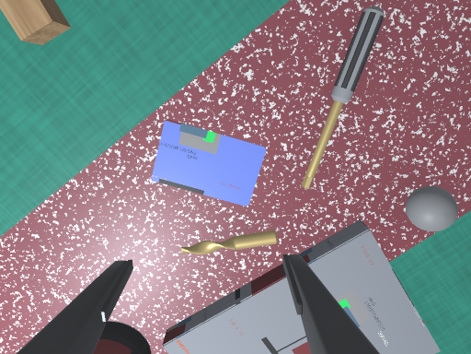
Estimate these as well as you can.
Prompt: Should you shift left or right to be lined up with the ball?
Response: Right.

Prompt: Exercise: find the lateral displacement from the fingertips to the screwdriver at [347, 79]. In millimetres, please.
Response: Right: 95 millimetres.

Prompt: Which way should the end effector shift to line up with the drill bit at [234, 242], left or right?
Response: Right.

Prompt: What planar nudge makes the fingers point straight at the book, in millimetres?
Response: Right: 49 millimetres, down: 142 millimetres.

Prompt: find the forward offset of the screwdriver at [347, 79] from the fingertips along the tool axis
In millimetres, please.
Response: Around 147 millimetres.

